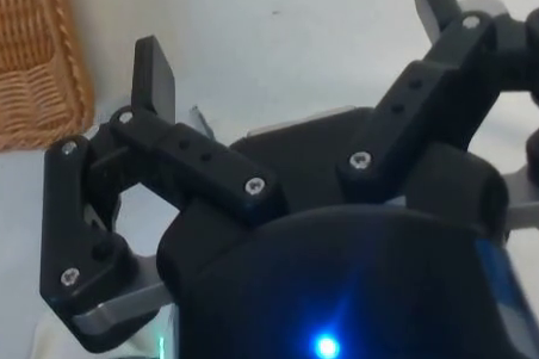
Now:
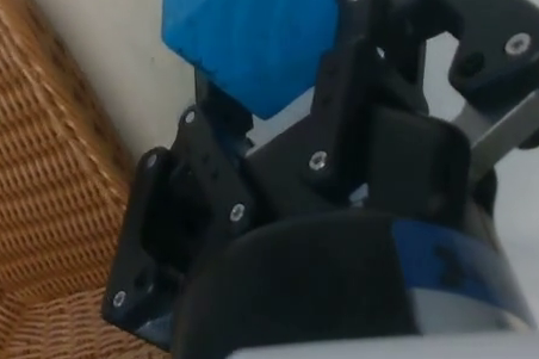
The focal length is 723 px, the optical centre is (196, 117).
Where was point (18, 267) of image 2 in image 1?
out of view
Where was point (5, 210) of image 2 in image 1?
out of view
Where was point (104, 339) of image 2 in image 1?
out of view
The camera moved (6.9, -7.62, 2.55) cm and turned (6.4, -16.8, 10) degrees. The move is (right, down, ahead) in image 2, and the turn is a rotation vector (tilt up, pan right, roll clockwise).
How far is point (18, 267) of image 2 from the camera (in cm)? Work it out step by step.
In image 1: out of view, so can't triangulate
Depth ~ 50.9 cm
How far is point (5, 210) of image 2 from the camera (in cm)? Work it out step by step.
In image 1: out of view, so can't triangulate
Depth ~ 47.7 cm
